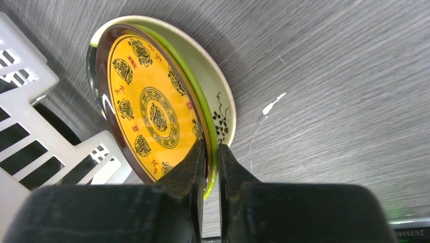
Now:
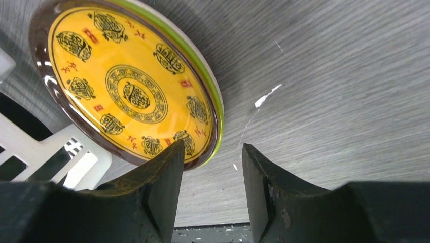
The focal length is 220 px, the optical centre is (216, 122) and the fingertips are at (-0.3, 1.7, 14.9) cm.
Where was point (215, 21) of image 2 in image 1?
[228, 40]
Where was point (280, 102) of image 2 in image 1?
[285, 109]
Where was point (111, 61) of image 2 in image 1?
[143, 84]
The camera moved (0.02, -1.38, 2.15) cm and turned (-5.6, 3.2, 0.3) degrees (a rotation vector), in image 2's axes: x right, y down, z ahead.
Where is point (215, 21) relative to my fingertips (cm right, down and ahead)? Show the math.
Same point in image 1: (228, 40)
Lens distortion: small
Without the rotation = (228, 40) rotated by (5.6, -3.2, -0.3) degrees = (215, 15)
Shift in y = 15 - 21 = -6 px, too small to triangulate
Estimated depth: about 13.2 cm
Right of the camera = (x - centre x) * depth / focal length = (215 - 216) * 13.2 / 220 = -0.1 cm
Down from the camera = (y - centre y) * depth / focal length = (21 - 122) * 13.2 / 220 = -6.1 cm
From the fingertips = (right, down, depth) - fingertips = (-0.1, -6.1, 13.2) - (-0.3, 1.7, 14.9) = (0.2, -7.8, -1.7) cm
Between the fingers? no
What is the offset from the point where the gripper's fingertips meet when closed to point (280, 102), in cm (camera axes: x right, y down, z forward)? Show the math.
Same point in image 1: (285, 109)
Lens distortion: small
Without the rotation = (285, 109) rotated by (5.6, -3.2, -0.3) degrees = (272, 87)
Shift in y = 87 - 102 = -15 px
Pixels from centre = 87 - 122 = -35 px
Depth = (focal length * move down - pixels from centre * move ahead) / shift = (220 * (-1.38) - (-35) * 2.15) / (-15) = (-303.6 - (-75.25)) / (-15) = -228.35 / (-15) = 15.2 cm
Right of the camera = (x - centre x) * depth / focal length = (280 - 216) * 15.2 / 220 = 4.4 cm
Down from the camera = (y - centre y) * depth / focal length = (102 - 122) * 15.2 / 220 = -1.4 cm
From the fingertips = (right, down, depth) - fingertips = (4.4, -1.4, 15.2) - (-0.3, 1.7, 14.9) = (4.7, -3.1, 0.3) cm
Between the fingers? no
